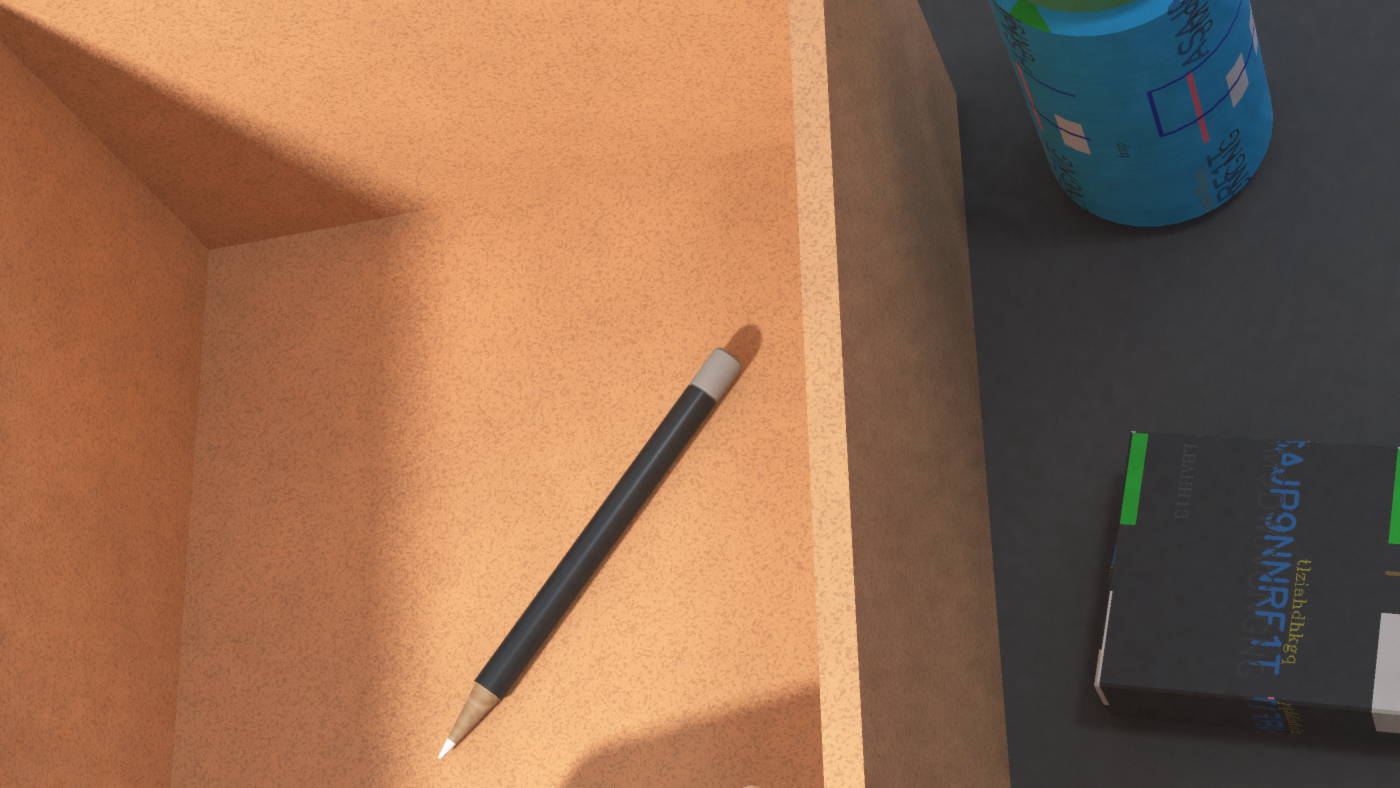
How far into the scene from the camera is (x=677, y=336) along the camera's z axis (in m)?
0.78

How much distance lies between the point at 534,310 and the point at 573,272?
0.02m

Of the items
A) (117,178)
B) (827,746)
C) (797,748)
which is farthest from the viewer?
(117,178)

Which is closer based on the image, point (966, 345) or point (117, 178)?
point (966, 345)

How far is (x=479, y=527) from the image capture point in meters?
0.77

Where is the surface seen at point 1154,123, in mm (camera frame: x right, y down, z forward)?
(122, -73, 694)

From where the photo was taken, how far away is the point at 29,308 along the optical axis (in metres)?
0.73

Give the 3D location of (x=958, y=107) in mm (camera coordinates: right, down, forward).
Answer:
(79, -88, 788)

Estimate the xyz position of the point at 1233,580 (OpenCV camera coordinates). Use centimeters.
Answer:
(13.9, 4.9, 67.0)

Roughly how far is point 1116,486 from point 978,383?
5.3cm

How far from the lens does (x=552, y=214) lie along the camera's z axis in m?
0.81

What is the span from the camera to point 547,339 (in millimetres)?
795

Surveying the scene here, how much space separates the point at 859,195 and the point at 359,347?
0.25m

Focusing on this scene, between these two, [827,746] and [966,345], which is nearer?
[827,746]

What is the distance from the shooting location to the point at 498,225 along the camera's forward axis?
81.8cm

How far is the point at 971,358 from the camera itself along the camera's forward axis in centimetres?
74.1

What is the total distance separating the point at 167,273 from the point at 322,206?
0.05 meters

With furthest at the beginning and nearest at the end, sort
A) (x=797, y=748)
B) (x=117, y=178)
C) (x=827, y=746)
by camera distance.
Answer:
(x=117, y=178), (x=797, y=748), (x=827, y=746)

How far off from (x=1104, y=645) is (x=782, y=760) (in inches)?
3.87

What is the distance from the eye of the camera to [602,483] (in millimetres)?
767

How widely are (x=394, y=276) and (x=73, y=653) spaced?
167 millimetres

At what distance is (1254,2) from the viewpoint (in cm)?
77.2
